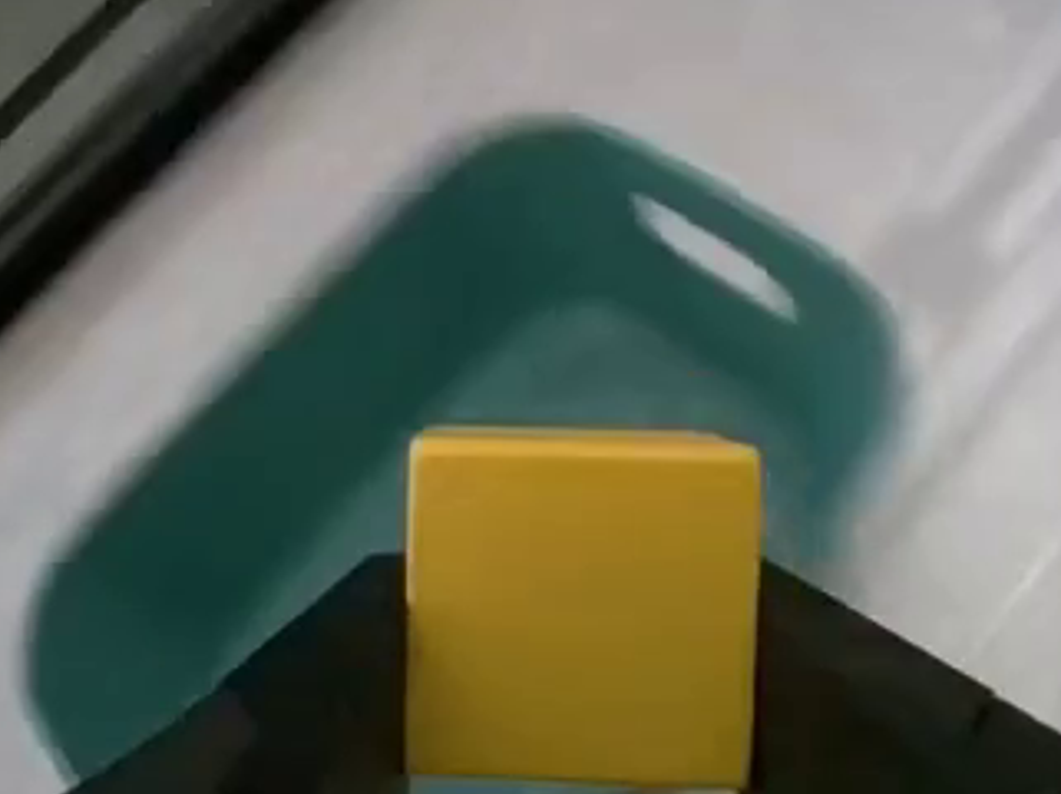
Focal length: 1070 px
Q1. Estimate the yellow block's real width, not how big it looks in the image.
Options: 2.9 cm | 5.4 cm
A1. 2.9 cm

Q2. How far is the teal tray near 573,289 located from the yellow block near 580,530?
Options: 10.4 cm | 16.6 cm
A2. 16.6 cm

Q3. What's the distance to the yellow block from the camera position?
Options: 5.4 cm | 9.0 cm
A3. 9.0 cm

